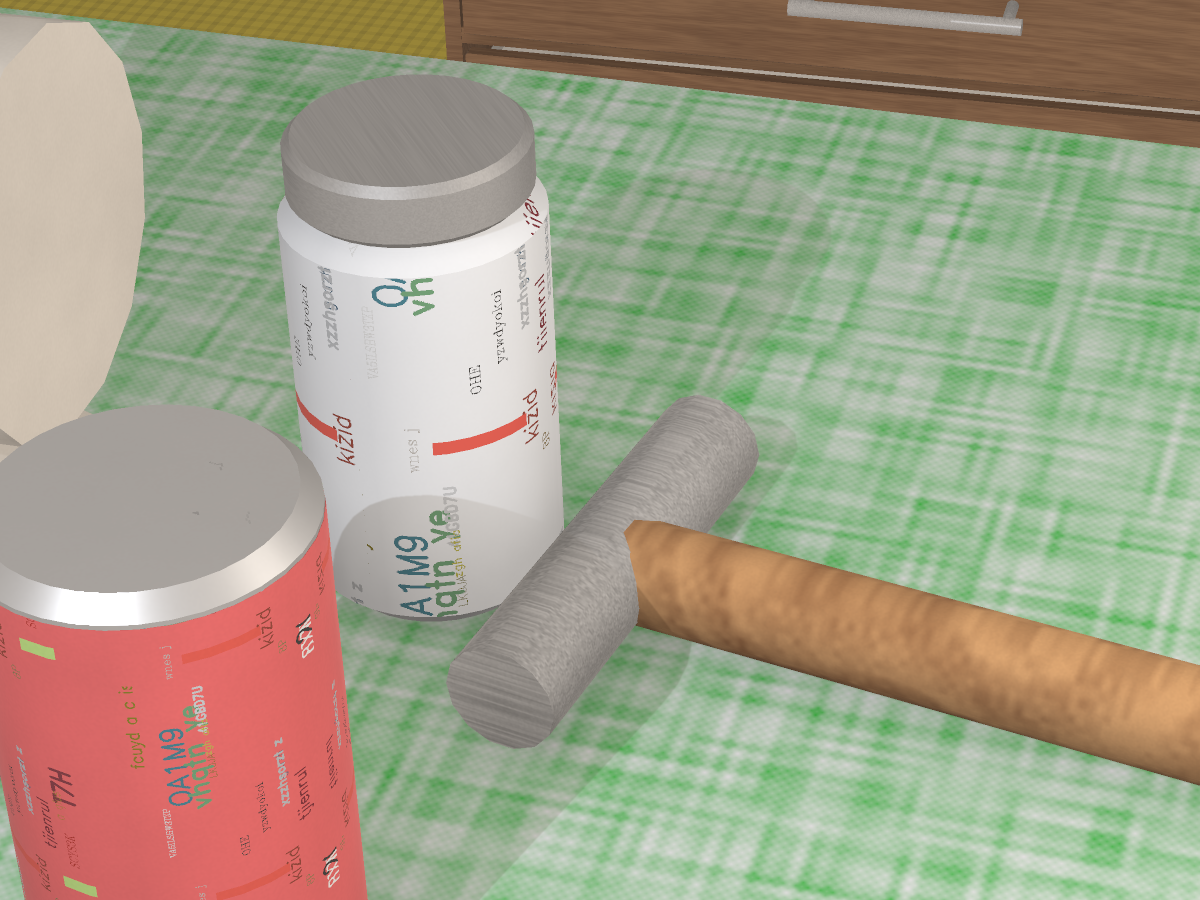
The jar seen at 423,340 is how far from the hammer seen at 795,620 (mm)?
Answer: 104
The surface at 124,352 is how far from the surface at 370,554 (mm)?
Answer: 148
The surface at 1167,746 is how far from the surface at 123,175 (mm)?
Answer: 257
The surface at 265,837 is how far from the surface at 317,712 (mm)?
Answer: 25
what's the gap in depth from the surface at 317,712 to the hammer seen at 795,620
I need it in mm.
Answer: 119
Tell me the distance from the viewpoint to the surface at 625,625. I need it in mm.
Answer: 657
